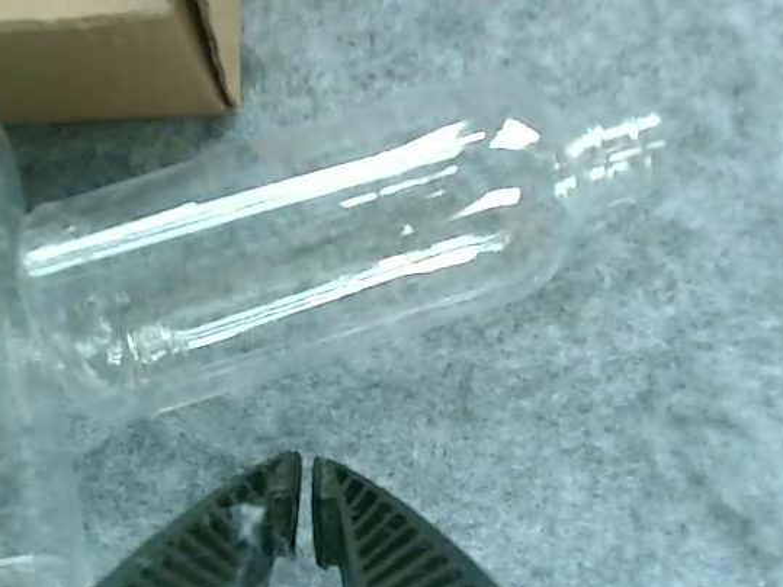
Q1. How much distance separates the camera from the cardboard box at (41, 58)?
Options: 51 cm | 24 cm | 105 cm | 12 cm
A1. 12 cm

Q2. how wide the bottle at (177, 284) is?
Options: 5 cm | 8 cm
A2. 5 cm

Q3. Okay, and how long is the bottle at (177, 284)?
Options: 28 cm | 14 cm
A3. 14 cm

